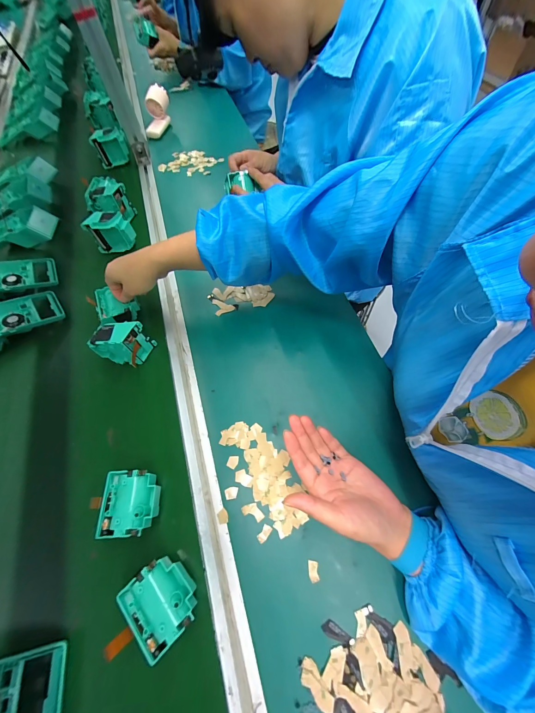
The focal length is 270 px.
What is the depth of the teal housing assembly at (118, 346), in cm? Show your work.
Edges: (87, 343), (157, 343)
True size ≈ 11.5 cm
Apparent size = 157 - 87 = 70 px
Distance from the camera = focal length · true size / apparent size = 270 · 11.5 / 70 = 44.4 cm
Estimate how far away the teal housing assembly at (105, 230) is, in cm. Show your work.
Edges: (82, 228), (133, 228)
True size ≈ 10.8 cm
Apparent size = 133 - 82 = 51 px
Distance from the camera = focal length · true size / apparent size = 270 · 10.8 / 51 = 57.2 cm
